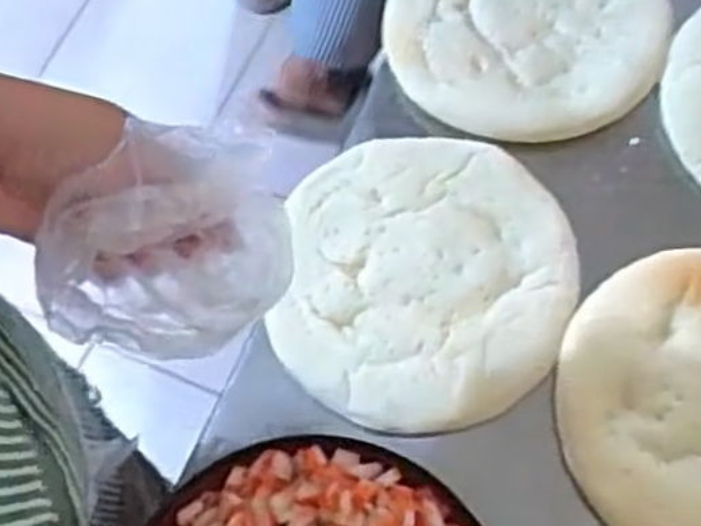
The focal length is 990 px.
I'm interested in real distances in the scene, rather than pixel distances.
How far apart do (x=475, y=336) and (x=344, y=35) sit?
3.042 ft

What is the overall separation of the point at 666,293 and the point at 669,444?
9.4 centimetres

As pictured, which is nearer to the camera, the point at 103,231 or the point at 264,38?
the point at 103,231

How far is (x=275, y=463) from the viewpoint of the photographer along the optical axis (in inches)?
22.93

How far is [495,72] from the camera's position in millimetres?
690

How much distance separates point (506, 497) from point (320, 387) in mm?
272

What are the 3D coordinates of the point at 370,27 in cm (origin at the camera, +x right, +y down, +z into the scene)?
(2.8, -34.4, 143.4)

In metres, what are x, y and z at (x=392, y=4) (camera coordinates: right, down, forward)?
(0.032, -0.193, 0.730)

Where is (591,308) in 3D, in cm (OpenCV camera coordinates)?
(14.9, 2.8, 61.9)

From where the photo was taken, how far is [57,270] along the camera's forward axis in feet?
1.375

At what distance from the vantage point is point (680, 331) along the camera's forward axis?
614 mm

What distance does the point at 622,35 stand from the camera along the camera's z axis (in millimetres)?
697

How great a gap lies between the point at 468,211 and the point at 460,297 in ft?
0.206

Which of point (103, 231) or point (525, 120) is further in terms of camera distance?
point (525, 120)

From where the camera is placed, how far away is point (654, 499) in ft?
1.912

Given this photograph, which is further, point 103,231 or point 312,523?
point 312,523

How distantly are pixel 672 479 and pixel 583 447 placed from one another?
0.053 metres

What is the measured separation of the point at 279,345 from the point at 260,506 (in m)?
0.108

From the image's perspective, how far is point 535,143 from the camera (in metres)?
0.684

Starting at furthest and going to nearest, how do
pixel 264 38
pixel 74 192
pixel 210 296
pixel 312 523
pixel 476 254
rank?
pixel 264 38, pixel 476 254, pixel 312 523, pixel 210 296, pixel 74 192

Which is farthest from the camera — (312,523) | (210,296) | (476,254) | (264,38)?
(264,38)

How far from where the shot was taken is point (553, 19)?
708 millimetres

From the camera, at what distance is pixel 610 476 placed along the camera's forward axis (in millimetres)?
587
